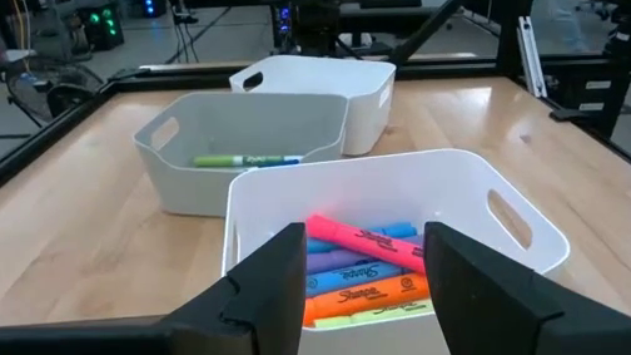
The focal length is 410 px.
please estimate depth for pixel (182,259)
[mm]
350 mm or so.
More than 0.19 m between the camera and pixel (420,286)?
yes
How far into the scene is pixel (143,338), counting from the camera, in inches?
Roughly 1.4 in from the viewpoint.
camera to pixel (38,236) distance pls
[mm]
It's about 384 mm away.
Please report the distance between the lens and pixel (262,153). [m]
About 0.484 m.
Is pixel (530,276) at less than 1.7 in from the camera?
no
